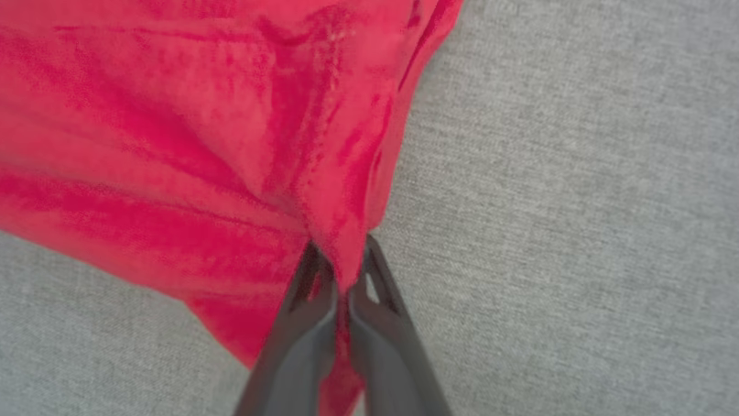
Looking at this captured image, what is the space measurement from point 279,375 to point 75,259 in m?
0.13

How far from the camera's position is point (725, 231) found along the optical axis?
0.14 meters

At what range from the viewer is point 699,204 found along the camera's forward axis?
5.68 inches

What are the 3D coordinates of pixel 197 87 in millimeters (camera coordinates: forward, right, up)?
(115, -46, 32)

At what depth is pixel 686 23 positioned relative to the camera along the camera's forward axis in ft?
0.48

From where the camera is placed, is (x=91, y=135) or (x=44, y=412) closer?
(x=91, y=135)

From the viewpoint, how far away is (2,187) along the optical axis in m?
0.14

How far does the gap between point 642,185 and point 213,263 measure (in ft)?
0.44

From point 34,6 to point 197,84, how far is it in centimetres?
7.7

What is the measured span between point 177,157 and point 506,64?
0.11 metres

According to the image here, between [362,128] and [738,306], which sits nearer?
[362,128]

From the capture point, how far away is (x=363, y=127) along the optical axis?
0.348 feet

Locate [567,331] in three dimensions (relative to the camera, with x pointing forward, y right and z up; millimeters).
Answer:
(146, 61, -38)

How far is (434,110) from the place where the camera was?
0.480ft

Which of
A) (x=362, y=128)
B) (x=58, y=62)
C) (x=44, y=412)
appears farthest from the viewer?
(x=44, y=412)

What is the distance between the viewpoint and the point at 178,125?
123 mm

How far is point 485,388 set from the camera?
147 mm

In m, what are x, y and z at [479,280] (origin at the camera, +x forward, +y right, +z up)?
(0.146, 0.034, -0.023)

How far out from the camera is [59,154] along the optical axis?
0.13 metres

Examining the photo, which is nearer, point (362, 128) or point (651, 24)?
point (362, 128)

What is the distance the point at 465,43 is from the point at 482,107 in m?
0.02

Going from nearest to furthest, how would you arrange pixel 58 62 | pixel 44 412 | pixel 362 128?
pixel 362 128 < pixel 58 62 < pixel 44 412

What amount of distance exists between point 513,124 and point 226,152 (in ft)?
0.29
